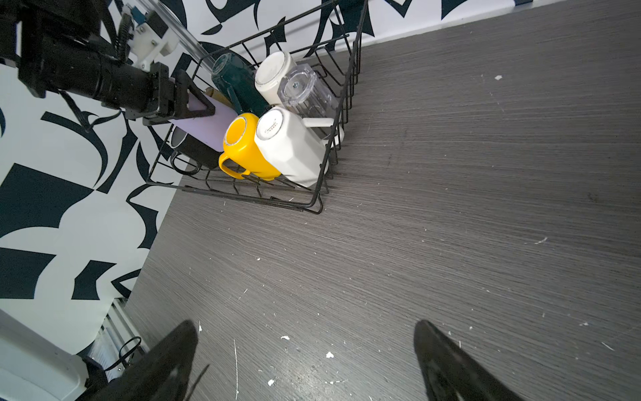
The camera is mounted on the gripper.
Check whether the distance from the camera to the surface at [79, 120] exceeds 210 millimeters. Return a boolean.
true

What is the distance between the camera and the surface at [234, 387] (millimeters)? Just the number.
358

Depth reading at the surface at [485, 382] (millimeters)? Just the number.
62

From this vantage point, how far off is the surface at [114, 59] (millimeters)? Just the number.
290

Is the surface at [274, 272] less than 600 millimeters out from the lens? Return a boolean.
true

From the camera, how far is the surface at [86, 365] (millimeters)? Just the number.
374

